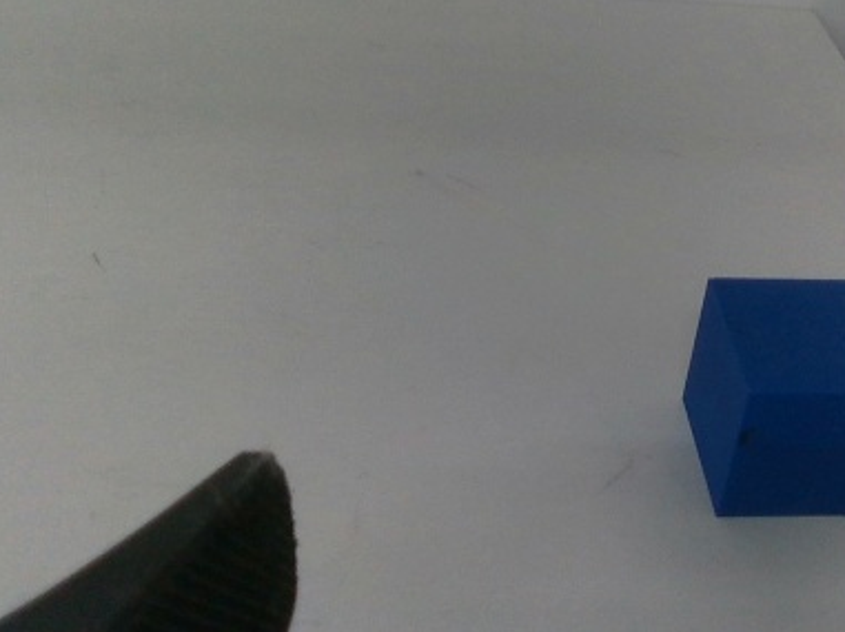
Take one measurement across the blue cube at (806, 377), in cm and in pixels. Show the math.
Physical size ≈ 7.0 cm
Opposite edges: (806, 280), (806, 515)
Apparent size = 515 - 280 = 235 px
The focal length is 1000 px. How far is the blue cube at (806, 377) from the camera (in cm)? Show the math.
Distance = focal length × physical size / apparent size = 1000 × 7.0 / 235 = 29.8 cm
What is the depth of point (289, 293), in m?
0.366
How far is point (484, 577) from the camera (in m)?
0.276
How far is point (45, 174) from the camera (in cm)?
41.1
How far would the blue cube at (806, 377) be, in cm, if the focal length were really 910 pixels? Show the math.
Distance = focal length × physical size / apparent size = 910 × 7.0 / 235 = 27.1 cm
